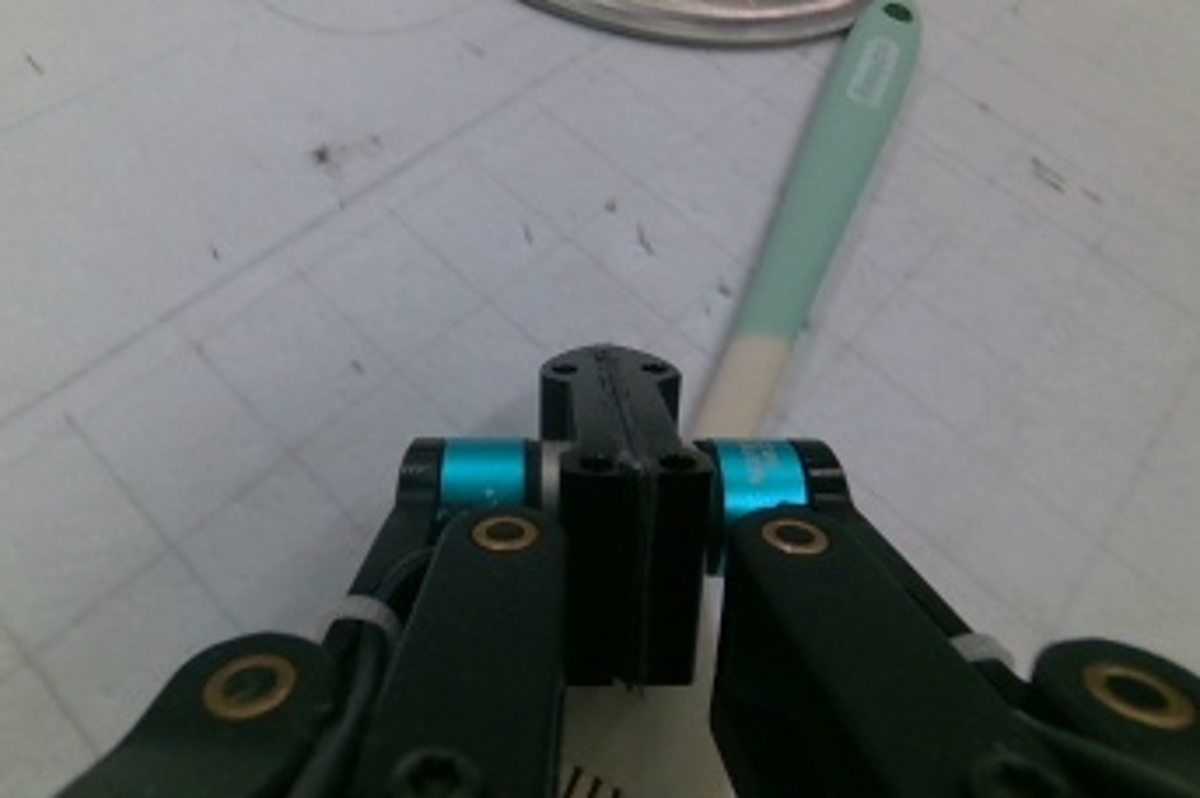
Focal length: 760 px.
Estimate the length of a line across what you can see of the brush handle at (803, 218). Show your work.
True size ≈ 1.2 cm
Edge pixels: (778, 208), (840, 233)
Size in pixels = √((840 - 778)² + (233 - 208)²) = 67 px
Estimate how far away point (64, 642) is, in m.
0.095
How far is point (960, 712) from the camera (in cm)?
4.9
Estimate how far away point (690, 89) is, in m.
0.158
